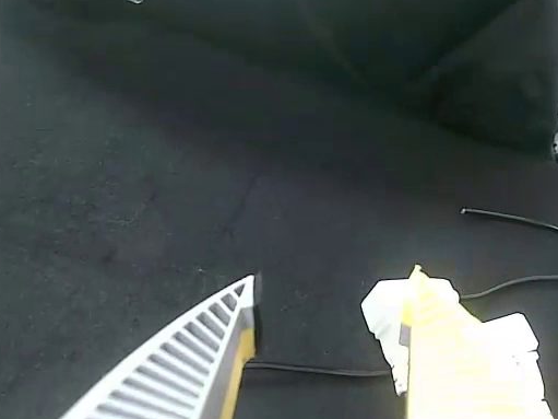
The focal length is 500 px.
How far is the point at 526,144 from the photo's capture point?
43.1 cm

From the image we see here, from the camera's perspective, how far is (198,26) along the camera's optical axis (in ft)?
1.375

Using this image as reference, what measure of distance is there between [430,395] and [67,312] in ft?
0.690

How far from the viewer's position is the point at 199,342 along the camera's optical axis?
100mm

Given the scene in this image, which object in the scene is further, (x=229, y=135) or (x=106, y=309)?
(x=229, y=135)

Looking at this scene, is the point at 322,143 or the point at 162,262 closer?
the point at 162,262

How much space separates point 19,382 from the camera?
224mm

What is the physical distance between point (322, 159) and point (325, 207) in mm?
48

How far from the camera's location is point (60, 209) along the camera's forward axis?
0.288 m

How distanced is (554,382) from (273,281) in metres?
0.171

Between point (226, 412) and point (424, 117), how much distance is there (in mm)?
382

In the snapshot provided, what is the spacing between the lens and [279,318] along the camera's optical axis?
0.894 feet

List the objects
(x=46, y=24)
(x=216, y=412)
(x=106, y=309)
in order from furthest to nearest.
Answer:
(x=46, y=24) > (x=106, y=309) > (x=216, y=412)

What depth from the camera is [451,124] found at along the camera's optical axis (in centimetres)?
43.3

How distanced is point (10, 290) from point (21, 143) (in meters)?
0.107

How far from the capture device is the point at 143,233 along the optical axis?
290mm

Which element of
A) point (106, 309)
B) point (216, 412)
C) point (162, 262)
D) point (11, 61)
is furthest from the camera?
point (11, 61)

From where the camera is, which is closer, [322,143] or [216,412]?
[216,412]

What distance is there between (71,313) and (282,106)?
22.7 centimetres

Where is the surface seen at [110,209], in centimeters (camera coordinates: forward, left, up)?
(29.6, 9.9, 0.0)

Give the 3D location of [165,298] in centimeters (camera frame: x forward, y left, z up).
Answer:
(26.6, 6.0, -4.7)

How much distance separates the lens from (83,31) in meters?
0.405

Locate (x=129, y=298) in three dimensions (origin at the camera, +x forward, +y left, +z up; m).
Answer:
(0.261, 0.078, -0.046)
